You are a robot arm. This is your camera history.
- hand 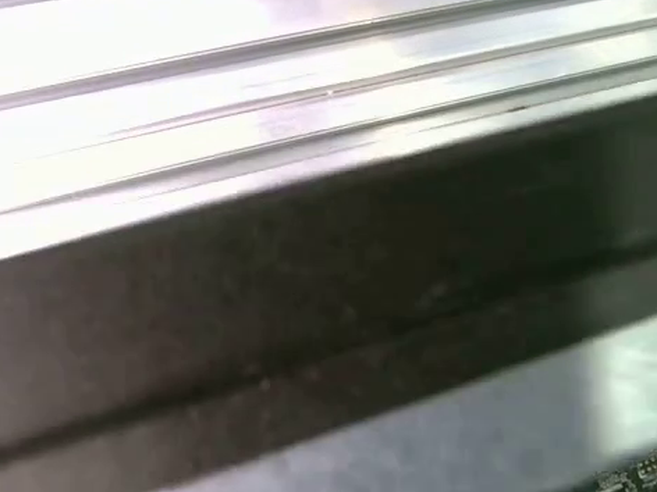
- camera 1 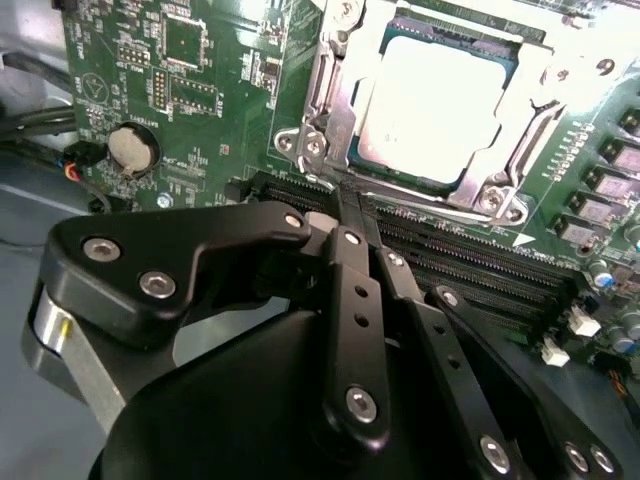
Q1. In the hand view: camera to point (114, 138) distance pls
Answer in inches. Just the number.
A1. 7.7

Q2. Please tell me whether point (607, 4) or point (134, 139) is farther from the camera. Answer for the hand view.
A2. point (607, 4)

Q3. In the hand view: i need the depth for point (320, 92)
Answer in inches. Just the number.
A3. 8.2

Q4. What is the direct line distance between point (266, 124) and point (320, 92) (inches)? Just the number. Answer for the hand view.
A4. 0.9

